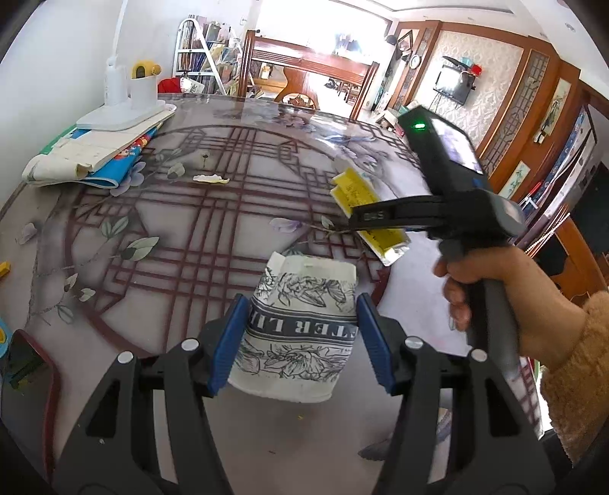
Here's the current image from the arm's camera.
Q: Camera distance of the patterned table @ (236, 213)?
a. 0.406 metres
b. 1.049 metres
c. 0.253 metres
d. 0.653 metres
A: c
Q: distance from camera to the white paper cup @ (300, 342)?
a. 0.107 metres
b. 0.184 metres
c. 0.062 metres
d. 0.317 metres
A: a
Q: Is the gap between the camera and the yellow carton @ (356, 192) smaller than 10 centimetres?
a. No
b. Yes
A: a
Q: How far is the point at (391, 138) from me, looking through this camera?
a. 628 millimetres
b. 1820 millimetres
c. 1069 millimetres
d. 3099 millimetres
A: a
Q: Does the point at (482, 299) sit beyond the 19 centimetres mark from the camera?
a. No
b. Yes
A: a
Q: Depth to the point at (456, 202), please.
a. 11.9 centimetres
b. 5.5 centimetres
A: a
